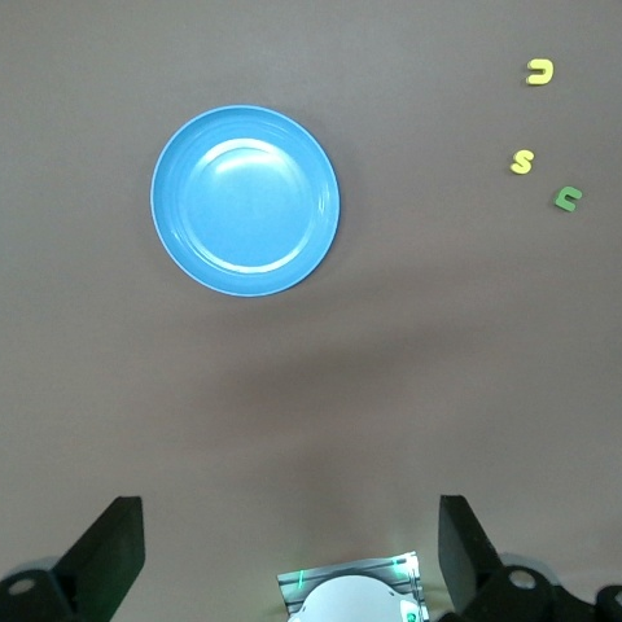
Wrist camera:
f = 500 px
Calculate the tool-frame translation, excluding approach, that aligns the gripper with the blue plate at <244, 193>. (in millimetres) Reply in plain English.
To line the gripper up with the blue plate at <244, 193> in its own frame, it should move 76 millimetres to the left and 161 millimetres up.

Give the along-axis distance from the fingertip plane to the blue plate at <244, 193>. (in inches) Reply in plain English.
Along the gripper's pointing direction, the blue plate at <244, 193> lies ahead of the fingertips by 15.4 inches.

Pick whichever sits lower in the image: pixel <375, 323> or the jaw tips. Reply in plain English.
The jaw tips are lower in the image.

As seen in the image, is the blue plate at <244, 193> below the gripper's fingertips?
No.

